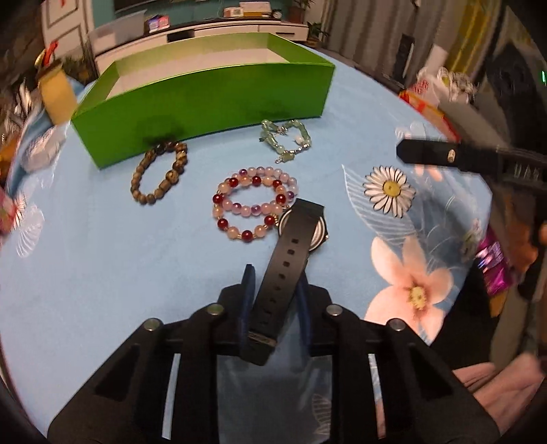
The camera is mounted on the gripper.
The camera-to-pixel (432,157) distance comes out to 10.5 cm.
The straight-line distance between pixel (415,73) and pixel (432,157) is 233.3 cm.
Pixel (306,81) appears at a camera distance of 18.9 cm.
